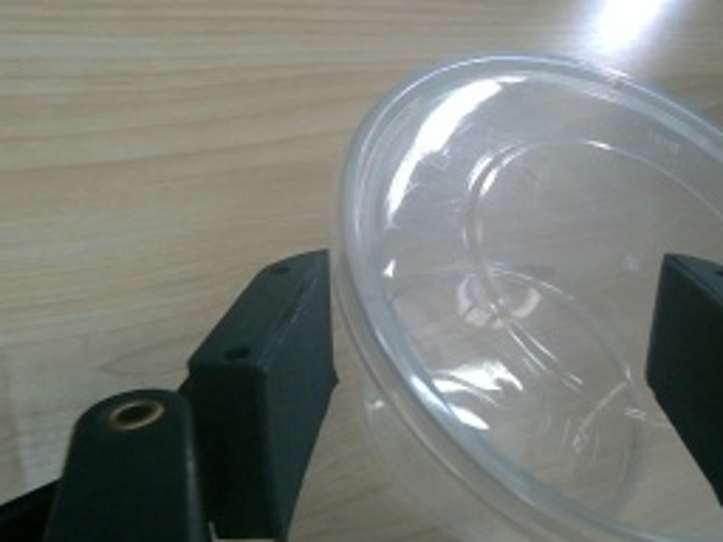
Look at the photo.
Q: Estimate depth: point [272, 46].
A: Along the camera's viewing axis, point [272, 46] is 235 mm out.
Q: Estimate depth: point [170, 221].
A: Along the camera's viewing axis, point [170, 221] is 180 mm out.
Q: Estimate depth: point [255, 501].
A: Along the camera's viewing axis, point [255, 501] is 75 mm out.
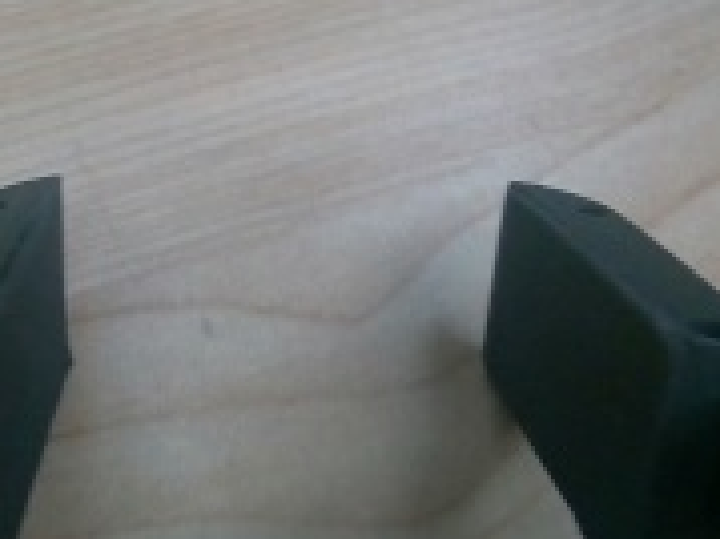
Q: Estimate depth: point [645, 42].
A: Along the camera's viewing axis, point [645, 42] is 143 mm out.
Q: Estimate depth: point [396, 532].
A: Along the camera's viewing axis, point [396, 532] is 104 mm out.
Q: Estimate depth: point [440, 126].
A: Along the camera's viewing axis, point [440, 126] is 130 mm out.
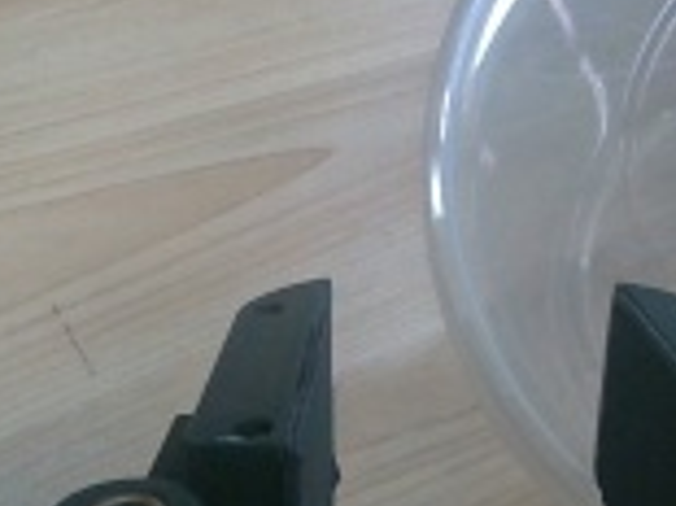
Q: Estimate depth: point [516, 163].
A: Along the camera's viewing axis, point [516, 163] is 199 mm out.
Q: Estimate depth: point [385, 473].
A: Along the camera's viewing axis, point [385, 473] is 154 mm out.
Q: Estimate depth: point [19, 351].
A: Along the camera's viewing axis, point [19, 351] is 156 mm out.
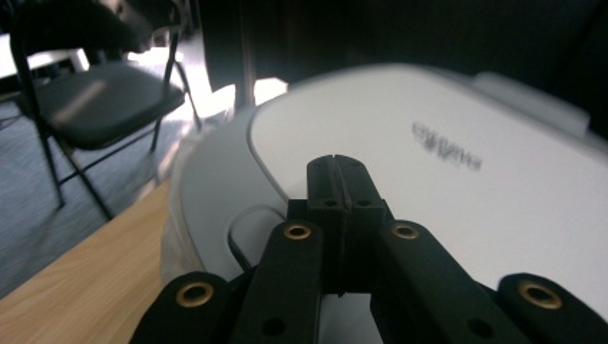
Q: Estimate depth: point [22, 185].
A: Along the camera's viewing axis, point [22, 185] is 1190 mm out.
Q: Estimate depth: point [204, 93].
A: Along the camera's viewing axis, point [204, 93] is 1725 mm out.
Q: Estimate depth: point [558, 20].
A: Along the camera's viewing axis, point [558, 20] is 883 mm out.
